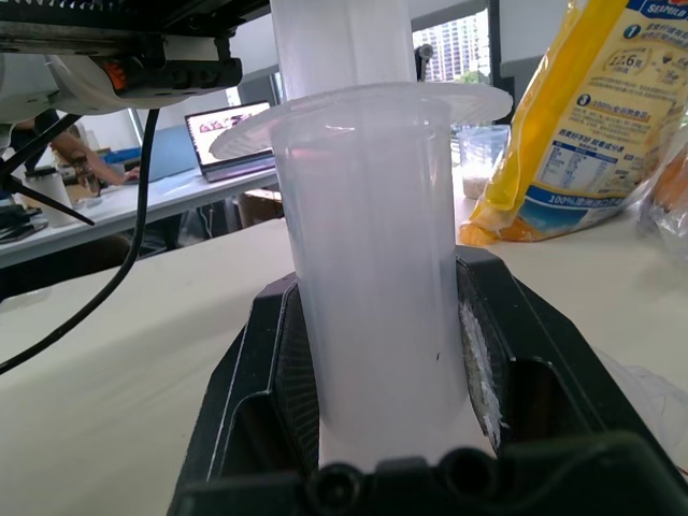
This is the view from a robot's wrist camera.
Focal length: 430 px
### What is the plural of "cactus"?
Cacti or cactuses

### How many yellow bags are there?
There is one yellow bag.

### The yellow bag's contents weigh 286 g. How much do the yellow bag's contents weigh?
286 g

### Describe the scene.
A black gripper holds a translucent white plastic cylinder with a wide flange above a pale table. A yellow bag of packaged food stands to the right. Behind it, there is another table with an open laptop and someone's arm, and a window shows a tall building.

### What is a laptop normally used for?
It is used for computing tasks such as writing, browsing and running programs.

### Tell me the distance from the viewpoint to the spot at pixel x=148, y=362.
318 mm

